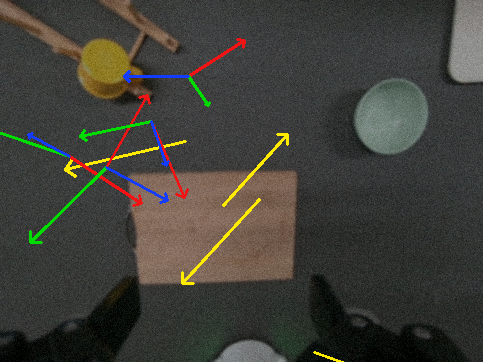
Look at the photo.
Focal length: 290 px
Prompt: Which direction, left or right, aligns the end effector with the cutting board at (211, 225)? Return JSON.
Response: {"result": "left"}

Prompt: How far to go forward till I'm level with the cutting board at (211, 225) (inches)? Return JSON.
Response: {"result_in": 17}

